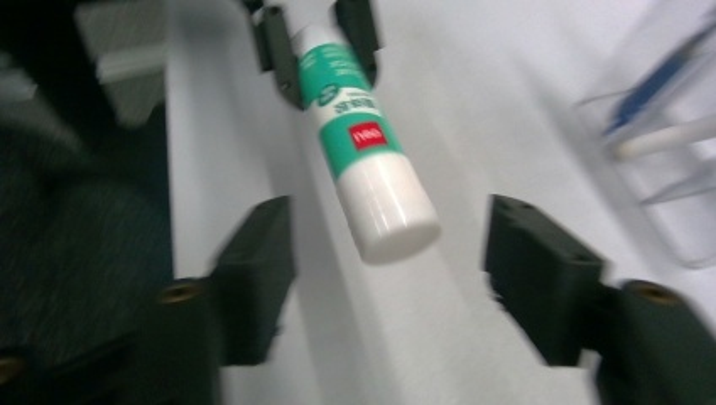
For my depth test, please say which of the label seen at (355, 118) and the surface at (247, 282) is the farther object.
The label seen at (355, 118) is the farther one.
Is the surface at (615, 356) set back farther from the camera than the surface at (650, 61)? Reply YES or NO.
NO
Which would the camera see as farther away: the surface at (24, 132) or the surface at (556, 287)?
It's the surface at (24, 132).
How far off is the label seen at (355, 118) from the surface at (615, 356)? No need to be exact.
About 9 centimeters apart.
